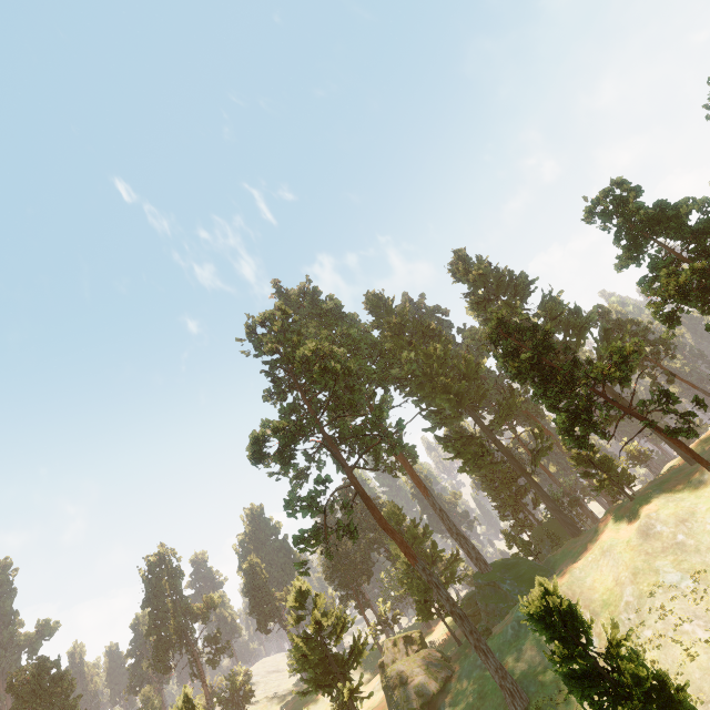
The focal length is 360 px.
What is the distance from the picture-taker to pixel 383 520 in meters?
34.9

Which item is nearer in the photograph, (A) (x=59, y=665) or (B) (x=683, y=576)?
(B) (x=683, y=576)

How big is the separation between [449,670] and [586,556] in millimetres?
18552

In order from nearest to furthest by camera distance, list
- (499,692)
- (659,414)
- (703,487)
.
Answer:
1. (499,692)
2. (703,487)
3. (659,414)

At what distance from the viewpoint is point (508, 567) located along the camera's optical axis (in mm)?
44625

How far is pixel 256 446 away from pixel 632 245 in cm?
3620

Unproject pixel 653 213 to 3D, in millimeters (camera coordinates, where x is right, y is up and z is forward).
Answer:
(21923, 10372, 26031)

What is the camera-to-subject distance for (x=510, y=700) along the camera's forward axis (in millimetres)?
27484

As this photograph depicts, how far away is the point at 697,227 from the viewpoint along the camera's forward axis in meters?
24.3

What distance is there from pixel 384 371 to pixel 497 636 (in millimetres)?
36983

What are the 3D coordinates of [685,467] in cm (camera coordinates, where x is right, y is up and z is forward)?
(3655, -1247, 3931)

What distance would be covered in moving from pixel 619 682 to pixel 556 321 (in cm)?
4453

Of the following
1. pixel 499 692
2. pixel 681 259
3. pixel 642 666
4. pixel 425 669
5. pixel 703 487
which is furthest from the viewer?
pixel 425 669

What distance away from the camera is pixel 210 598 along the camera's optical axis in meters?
68.2

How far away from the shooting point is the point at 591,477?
39.2m

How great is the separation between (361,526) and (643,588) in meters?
51.1

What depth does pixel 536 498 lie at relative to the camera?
5825cm

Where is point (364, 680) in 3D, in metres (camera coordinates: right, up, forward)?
(1.56, -53.88, 58.75)

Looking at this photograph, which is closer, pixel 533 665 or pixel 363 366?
pixel 533 665

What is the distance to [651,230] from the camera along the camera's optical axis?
86.9 feet

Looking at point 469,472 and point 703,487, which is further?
point 469,472

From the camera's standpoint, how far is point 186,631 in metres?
64.8

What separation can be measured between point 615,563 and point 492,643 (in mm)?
14308
